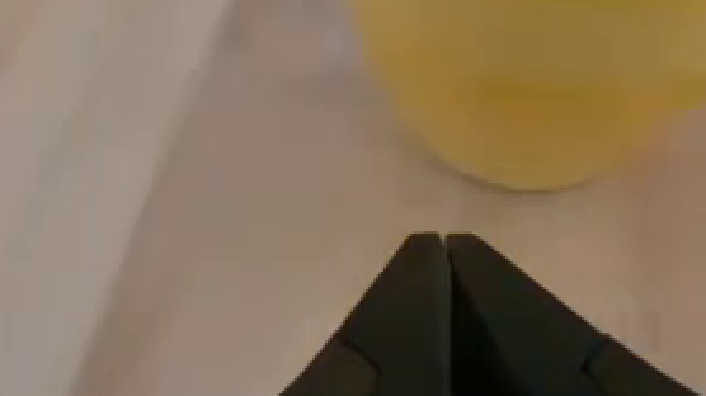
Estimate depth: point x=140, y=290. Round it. About 17 centimeters.
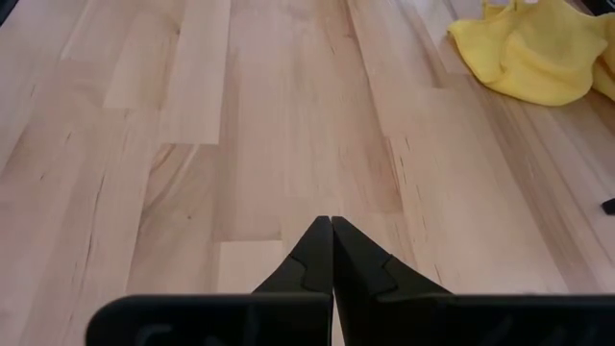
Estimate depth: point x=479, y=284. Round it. About 21 centimeters.
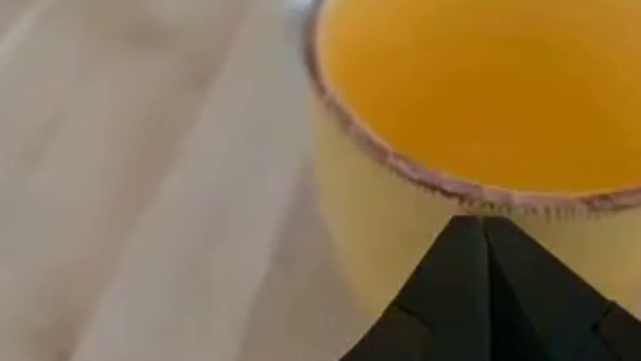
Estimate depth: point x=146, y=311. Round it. About 21 centimeters.
